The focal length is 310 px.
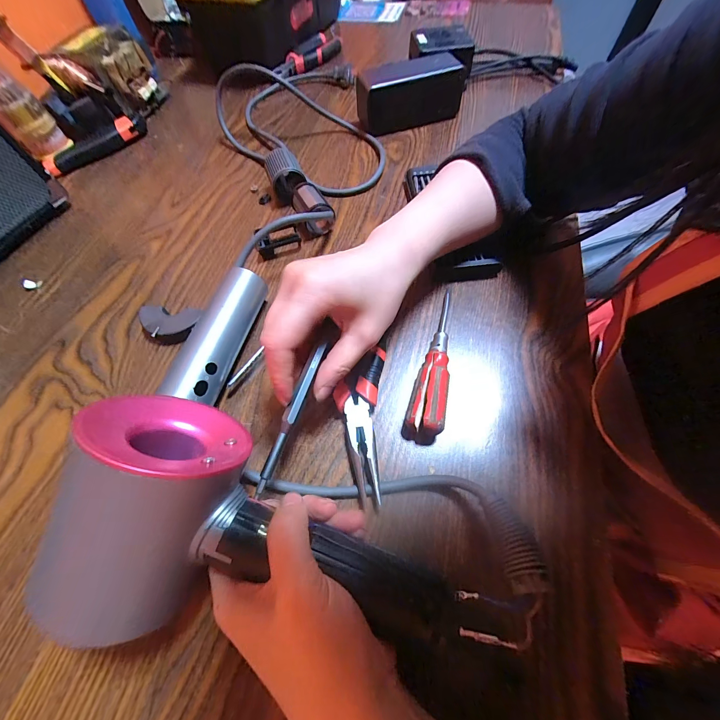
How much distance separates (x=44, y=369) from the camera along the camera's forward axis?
0.269m

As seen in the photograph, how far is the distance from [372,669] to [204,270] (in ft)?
1.100

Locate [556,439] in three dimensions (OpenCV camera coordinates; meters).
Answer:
(0.141, 0.057, 0.223)

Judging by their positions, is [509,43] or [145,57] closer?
[145,57]

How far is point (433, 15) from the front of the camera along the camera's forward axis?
575mm

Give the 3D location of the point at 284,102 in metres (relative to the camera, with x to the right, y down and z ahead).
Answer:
(-0.113, -0.385, 0.465)

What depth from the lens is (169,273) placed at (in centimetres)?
31.7

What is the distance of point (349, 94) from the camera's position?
0.460m

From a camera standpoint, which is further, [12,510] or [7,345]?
[7,345]

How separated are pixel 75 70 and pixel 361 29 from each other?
0.476 m

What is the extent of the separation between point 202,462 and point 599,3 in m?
1.675

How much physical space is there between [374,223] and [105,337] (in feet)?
0.933

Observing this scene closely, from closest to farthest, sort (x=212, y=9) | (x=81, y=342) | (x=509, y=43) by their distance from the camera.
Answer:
(x=81, y=342) → (x=212, y=9) → (x=509, y=43)

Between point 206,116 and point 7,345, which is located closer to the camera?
point 7,345

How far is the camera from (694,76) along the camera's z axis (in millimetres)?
182

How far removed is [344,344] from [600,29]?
1.651 m

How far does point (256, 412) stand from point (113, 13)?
2.119ft

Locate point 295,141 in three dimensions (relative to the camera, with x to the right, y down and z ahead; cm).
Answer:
(-8.5, -29.0, 41.2)

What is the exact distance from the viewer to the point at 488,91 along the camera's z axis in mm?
462

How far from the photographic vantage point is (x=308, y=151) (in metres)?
0.402

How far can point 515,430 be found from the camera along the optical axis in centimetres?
22.9

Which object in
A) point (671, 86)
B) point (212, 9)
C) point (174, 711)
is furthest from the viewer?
point (212, 9)

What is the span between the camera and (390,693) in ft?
0.432
